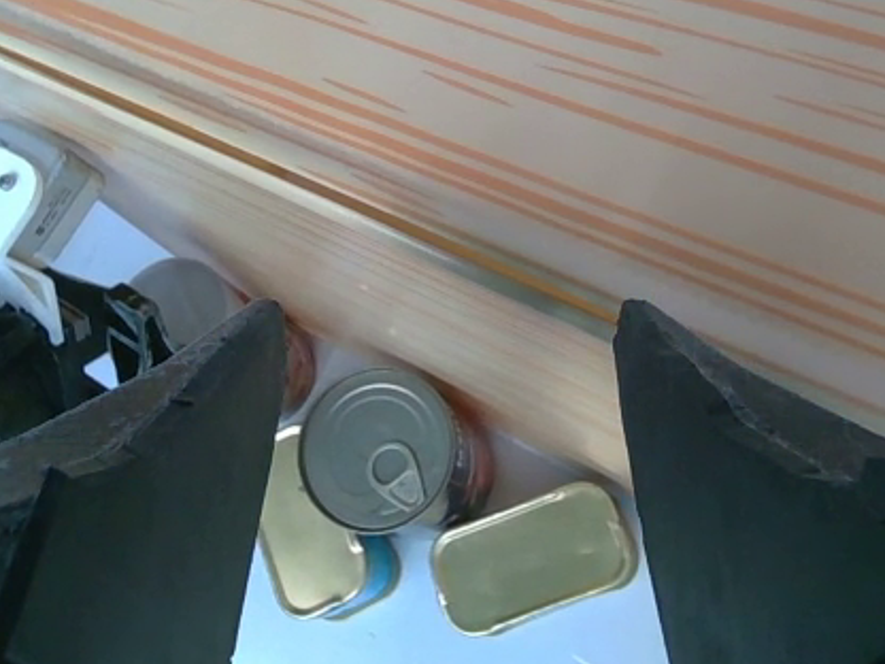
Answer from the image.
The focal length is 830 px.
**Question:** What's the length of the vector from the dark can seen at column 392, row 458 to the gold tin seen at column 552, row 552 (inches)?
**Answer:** Estimated: 3.7 in.

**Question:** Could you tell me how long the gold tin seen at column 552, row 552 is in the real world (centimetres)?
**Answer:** I'd guess 9.6 cm.

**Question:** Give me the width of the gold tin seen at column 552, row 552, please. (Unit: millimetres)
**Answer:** I'd put it at 47 mm.

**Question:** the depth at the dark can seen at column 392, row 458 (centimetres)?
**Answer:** The depth is 37.7 cm.

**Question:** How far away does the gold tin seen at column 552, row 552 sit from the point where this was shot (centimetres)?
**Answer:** Roughly 39.8 cm from the viewpoint.

